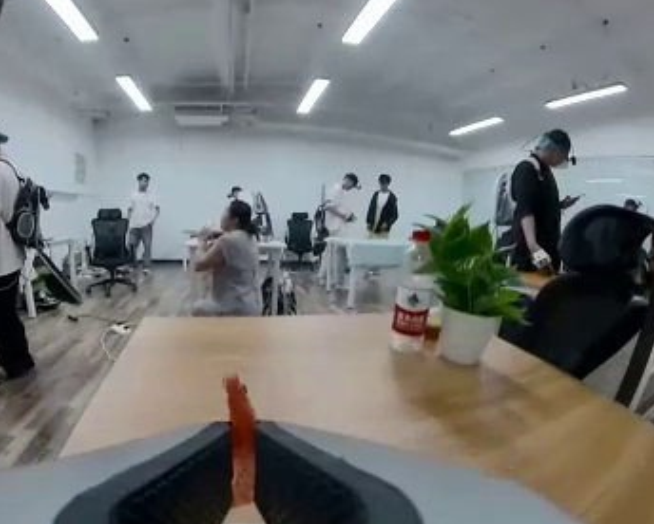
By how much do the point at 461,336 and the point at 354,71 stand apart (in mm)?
5424

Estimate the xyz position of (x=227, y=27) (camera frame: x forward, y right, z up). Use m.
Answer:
(2.952, -1.043, 2.988)

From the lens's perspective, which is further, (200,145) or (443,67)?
(200,145)

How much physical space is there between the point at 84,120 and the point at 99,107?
1.774ft

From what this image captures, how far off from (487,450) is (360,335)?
1.274ft

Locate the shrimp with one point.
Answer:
(242, 418)

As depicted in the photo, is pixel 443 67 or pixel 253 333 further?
pixel 443 67

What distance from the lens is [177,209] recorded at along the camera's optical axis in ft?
17.506

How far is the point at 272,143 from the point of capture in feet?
18.793

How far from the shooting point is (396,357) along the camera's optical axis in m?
0.575

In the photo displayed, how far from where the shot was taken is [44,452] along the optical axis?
0.738 meters

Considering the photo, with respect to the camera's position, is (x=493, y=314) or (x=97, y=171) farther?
(x=97, y=171)

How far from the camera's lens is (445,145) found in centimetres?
645.9

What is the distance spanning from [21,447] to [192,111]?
18.125ft

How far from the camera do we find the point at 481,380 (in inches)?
20.12

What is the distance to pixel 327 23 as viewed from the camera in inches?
132.41

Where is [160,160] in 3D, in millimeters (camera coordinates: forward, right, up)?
(5090, -3280, 2184)

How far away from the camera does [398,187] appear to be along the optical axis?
21.767 ft
